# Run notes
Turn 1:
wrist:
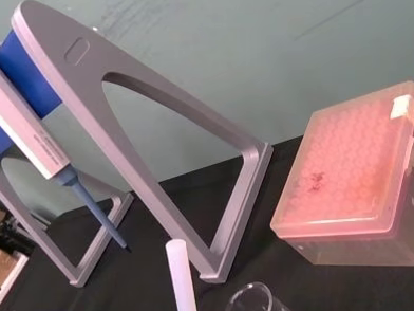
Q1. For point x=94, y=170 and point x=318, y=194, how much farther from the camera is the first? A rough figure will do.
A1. Approx. 99 cm.

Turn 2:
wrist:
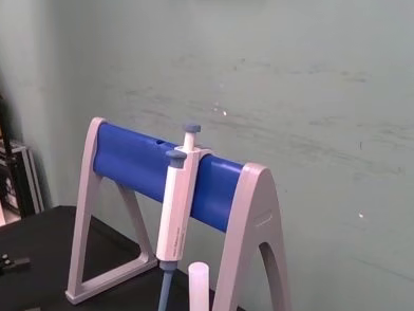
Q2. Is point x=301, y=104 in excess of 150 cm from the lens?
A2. Nope.

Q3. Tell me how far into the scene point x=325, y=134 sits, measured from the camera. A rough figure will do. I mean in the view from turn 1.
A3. Approx. 32 cm.

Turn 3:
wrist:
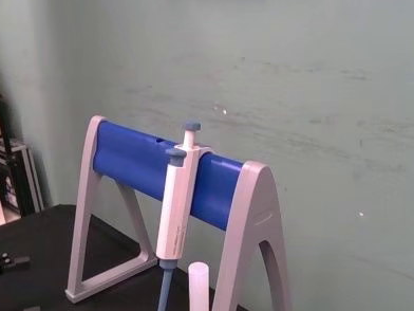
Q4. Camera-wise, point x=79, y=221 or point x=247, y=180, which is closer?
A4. Point x=247, y=180.

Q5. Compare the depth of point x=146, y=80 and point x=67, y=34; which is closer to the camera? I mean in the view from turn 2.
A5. Point x=146, y=80.

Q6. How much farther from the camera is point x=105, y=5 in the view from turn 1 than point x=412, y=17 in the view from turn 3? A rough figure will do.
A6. 15 cm.

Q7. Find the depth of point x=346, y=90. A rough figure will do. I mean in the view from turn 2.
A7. Approx. 71 cm.

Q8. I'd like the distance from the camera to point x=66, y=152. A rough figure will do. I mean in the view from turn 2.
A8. Approx. 153 cm.

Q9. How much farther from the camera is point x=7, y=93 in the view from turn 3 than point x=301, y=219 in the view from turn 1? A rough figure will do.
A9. 151 cm.

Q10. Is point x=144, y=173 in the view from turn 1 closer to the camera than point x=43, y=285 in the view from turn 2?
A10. Yep.

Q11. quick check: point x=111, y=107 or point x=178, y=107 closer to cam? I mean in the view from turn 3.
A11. Point x=178, y=107.

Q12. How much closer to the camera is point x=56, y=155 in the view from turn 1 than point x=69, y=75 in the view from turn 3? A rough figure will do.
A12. 98 cm.

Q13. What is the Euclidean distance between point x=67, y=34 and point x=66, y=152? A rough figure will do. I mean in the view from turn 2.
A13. Approx. 44 cm.

